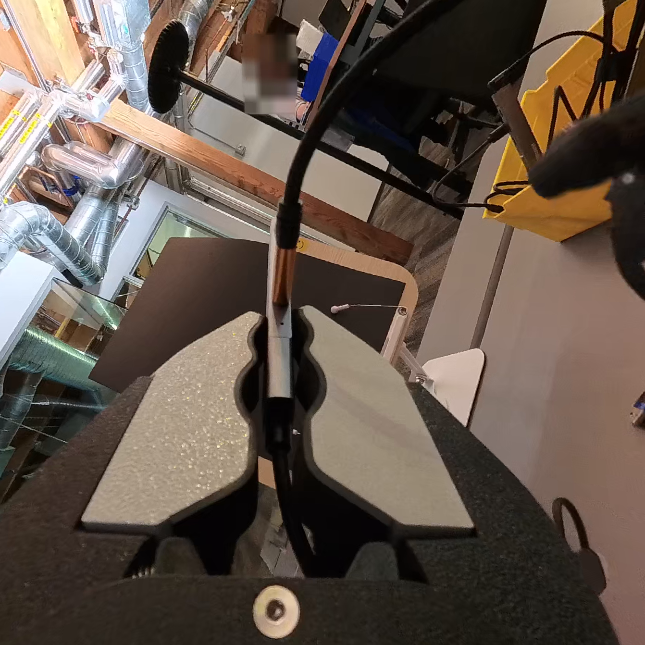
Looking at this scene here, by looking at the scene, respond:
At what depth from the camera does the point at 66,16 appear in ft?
7.926

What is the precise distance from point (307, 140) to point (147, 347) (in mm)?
554

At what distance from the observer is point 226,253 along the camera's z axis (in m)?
0.609

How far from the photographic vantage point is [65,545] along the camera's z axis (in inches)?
2.12

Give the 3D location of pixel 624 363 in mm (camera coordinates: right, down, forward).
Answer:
(263, 38, 375)

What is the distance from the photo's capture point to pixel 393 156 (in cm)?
278.8

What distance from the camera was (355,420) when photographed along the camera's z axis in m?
0.084

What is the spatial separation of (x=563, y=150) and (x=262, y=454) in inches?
15.67

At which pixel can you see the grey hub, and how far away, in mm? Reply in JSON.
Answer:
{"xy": [279, 358], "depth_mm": 108}

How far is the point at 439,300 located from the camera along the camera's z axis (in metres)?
0.778

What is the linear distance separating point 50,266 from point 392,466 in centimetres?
313.8

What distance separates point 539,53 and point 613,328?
2.781 feet

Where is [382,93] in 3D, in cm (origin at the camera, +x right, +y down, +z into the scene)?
(39.1, -160.9, 288.0)

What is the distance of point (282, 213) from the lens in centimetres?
10.5

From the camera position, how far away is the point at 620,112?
0.686 feet
